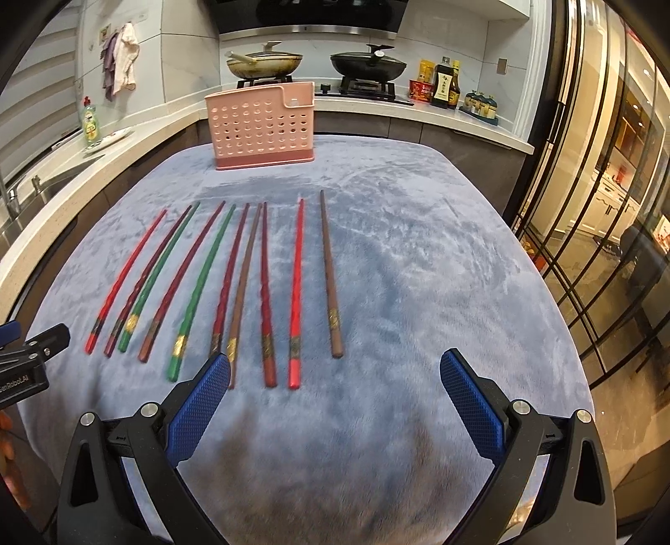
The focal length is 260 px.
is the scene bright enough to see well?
yes, it's brightly and fairly evenly lit.
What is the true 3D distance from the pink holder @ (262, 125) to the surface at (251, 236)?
22.8 cm
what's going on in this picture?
a gripper is over a table with a blue-grey cloth, where a row of chopsticks lies in front of a pink basket in a kitchen.
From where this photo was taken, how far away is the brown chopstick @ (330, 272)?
23.7 cm
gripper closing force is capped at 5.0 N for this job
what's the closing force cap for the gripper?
5.0 N
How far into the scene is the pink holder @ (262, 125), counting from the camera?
36.1 cm
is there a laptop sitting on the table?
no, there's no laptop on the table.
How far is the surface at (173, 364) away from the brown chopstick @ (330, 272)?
15.7 cm
